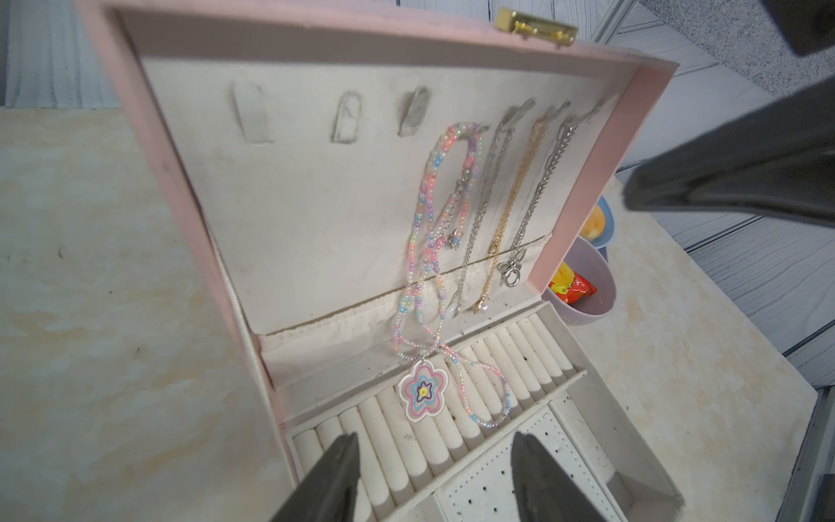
- Jaw opening for the flower pendant? I need it in centimeters. Answer in JSON.
- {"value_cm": 3.5}
- How far is the gold clasp at <517, 22> to the jewelry box at <291, 104>? I need it in centimeters. Answer in JSON.
- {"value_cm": 7.7}
